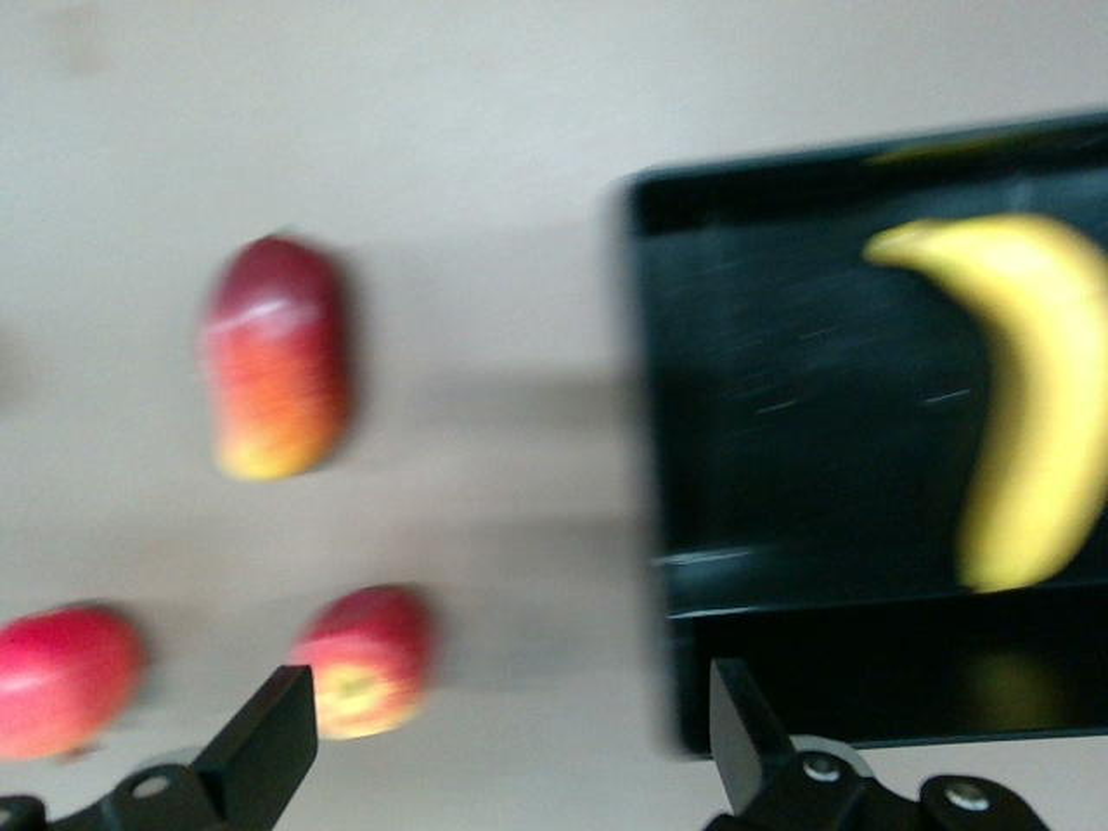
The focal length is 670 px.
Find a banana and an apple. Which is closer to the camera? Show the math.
Banana: at (1029, 277), depth ≈ 29.4 cm
Apple: at (367, 648), depth ≈ 33.1 cm
Compare the depths: 29.4 < 33.1
Answer: banana
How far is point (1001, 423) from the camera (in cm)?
34.1
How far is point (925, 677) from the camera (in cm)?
31.0
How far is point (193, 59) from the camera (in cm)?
32.0
